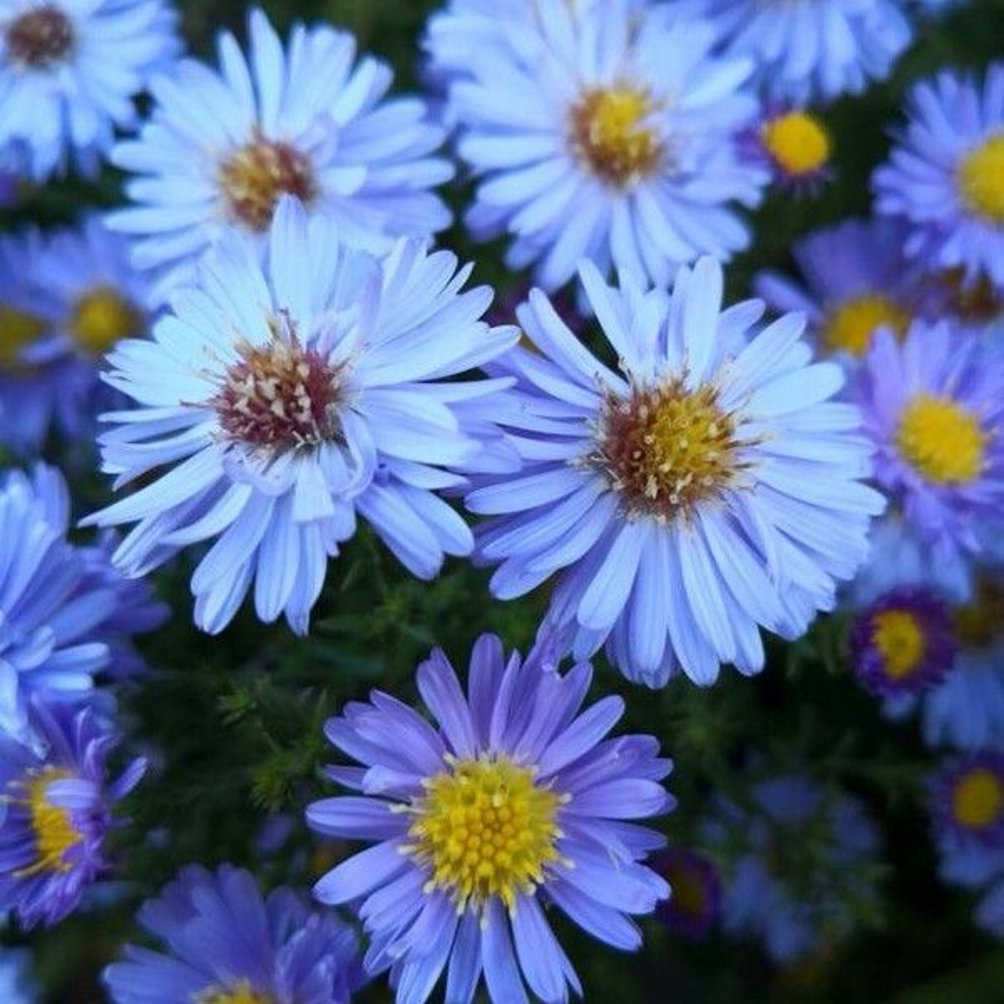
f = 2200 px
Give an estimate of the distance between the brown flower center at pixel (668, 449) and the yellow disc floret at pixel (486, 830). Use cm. 3 cm
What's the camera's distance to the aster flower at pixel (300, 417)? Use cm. 17 cm
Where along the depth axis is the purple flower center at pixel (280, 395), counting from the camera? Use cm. 17 cm
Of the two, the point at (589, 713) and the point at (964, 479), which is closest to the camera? the point at (589, 713)
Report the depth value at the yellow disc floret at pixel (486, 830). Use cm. 17 cm
